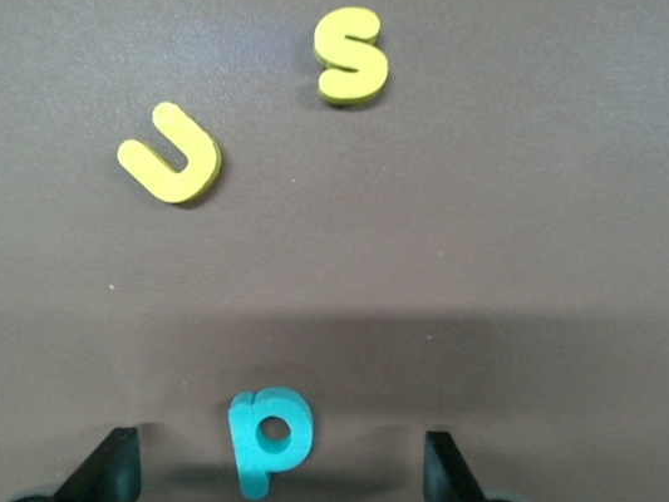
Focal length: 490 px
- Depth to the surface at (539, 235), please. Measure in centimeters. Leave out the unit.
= 15.3
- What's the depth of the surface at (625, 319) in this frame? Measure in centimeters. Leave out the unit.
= 15.7
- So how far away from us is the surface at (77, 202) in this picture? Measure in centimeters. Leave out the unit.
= 14.3
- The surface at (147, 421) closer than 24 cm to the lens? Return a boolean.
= true
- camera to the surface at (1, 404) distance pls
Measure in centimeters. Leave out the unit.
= 14.6
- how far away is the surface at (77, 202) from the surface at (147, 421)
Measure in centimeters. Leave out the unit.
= 7.1
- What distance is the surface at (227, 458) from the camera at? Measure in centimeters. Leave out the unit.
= 15.2
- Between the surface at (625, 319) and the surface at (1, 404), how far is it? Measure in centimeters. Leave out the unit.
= 19.9
